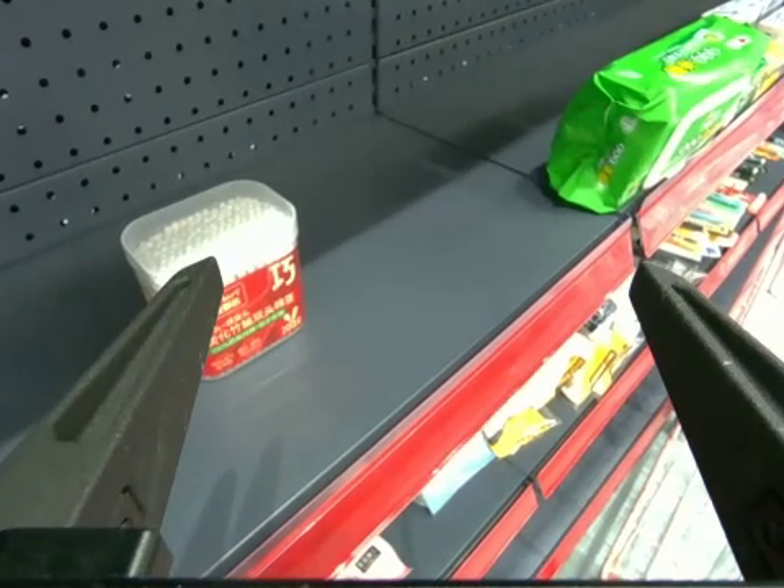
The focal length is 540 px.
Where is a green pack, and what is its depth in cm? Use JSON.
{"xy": [652, 106], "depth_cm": 37.6}
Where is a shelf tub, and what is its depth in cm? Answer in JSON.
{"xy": [258, 301], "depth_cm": 31.1}
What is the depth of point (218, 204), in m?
0.316
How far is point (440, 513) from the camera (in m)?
0.706
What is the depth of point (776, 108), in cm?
64.1
